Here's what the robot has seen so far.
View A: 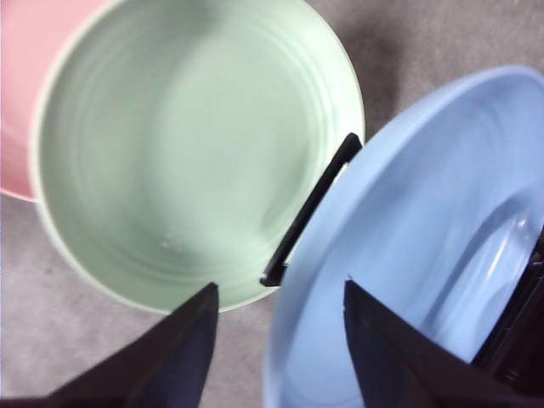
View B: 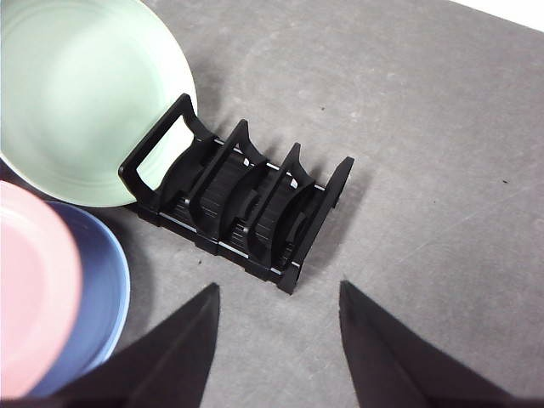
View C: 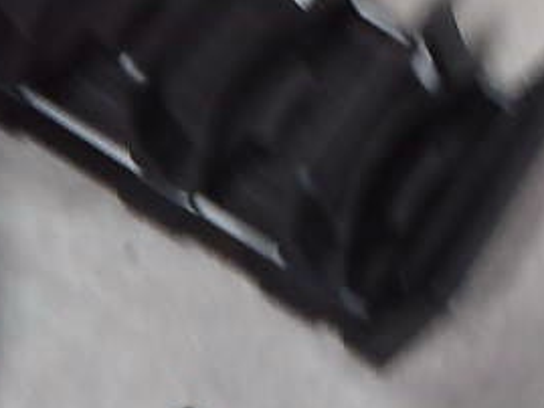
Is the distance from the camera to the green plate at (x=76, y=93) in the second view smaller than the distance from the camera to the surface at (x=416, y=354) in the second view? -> Nope
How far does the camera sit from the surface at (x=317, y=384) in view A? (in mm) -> 175 millimeters
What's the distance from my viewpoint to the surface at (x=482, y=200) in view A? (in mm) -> 213 millimeters
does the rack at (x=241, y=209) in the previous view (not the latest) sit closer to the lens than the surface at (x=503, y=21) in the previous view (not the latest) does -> Yep
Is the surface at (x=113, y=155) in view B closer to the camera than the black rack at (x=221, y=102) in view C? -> Nope
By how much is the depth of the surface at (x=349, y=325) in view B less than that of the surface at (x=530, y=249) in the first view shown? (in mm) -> 122 millimeters
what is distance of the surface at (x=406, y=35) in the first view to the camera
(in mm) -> 298 millimeters
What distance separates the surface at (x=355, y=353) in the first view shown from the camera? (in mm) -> 105 millimeters
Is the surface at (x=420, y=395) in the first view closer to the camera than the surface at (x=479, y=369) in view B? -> Yep
